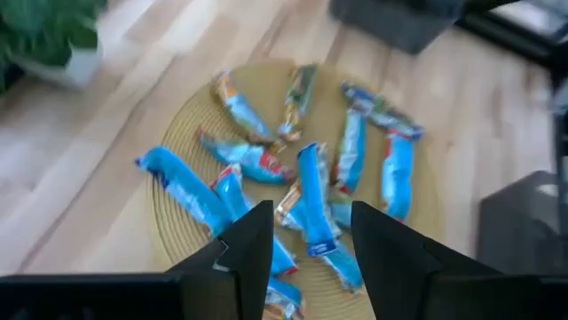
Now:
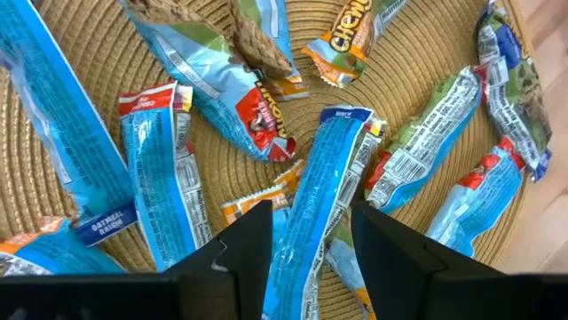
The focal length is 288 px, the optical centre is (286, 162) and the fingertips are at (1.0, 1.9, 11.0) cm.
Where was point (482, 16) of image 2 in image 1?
[343, 89]
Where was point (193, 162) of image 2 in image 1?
[250, 195]
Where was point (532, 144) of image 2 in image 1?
[406, 125]
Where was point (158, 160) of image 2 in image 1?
[235, 196]
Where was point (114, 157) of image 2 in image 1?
[218, 203]
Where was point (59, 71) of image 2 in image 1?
[190, 174]
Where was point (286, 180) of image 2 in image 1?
[296, 186]
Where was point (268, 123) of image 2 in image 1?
[275, 161]
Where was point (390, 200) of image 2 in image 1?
[350, 176]
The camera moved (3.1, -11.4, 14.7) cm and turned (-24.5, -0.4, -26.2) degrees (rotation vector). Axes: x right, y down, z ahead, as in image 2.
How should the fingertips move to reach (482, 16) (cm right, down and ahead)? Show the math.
Same point in image 1: (343, 89)
Lens distortion: small
With the camera's turn undone = (343, 89) rotated by (24.5, 0.4, 26.2) degrees = (421, -19)
Disparity in x = 421 − 482 = -61 px
Pixels from centre = 421 − 286 = 135 px
Depth = (focal length × move right − pixels from centre × move ahead) / disparity = (288 × 3.1 − 135 × 14.7) / (-61) = (892.8 − 1984.5) / (-61) = -1091.7 / (-61) = 17.9 cm
Right of the camera ≈ 12.3 cm
Down from the camera ≈ -9.2 cm
Offset = (right, down, depth) − fingertips = (12.3, -9.2, 17.9) − (1.0, 1.9, 11.0) = (11.3, -11.1, 6.9) cm
Between the fingers? no
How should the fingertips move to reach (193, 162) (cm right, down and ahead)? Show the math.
Same point in image 1: (250, 195)
Lens distortion: small
With the camera's turn undone = (250, 195) rotated by (24.5, 0.4, 26.2) degrees = (268, 53)
Disparity in y = 53 − 162 = -109 px
Pixels from centre = 53 − 162 = -109 px
Depth = (focal length × move down − pixels from centre × move ahead) / disparity = (288 × (-11.4) − (-109) × 14.7) / (-109) = (-3283.2 − (-1602.3)) / (-109) = -1680.9 / (-109) = 15.4 cm
Right of the camera = (x − centre x) × depth / focal length = (193 − 286) × 15.4 / 288 = -5.0 cm
Down from the camera = (y − centre y) × depth / focal length = (162 − 162) × 15.4 / 288 = 0.0 cm
Offset = (right, down, depth) − fingertips = (-5.0, 0.0, 15.4) − (1.0, 1.9, 11.0) = (-6.0, -1.9, 4.4) cm
Between the fingers? no
